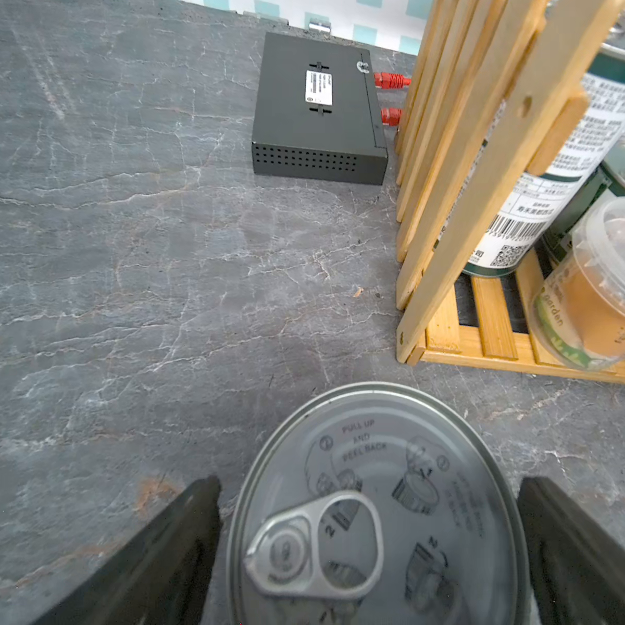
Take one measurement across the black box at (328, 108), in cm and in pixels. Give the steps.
Physical size ≈ 9.7 cm
Opposite edges: (256, 102), (379, 113)
Size in pixels = √((379 − 256)² + (113 − 102)²) = 123 px
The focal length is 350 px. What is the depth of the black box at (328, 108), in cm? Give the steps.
Distance from the camera = focal length × physical size / size in pixels = 350 × 9.7 / 123 = 27.6 cm
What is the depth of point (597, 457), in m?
0.194
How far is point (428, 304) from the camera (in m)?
0.155
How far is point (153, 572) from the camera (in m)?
0.073
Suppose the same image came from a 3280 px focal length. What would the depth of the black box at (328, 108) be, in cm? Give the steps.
Distance from the camera = focal length × physical size / size in pixels = 3280 × 9.7 / 123 = 258.7 cm
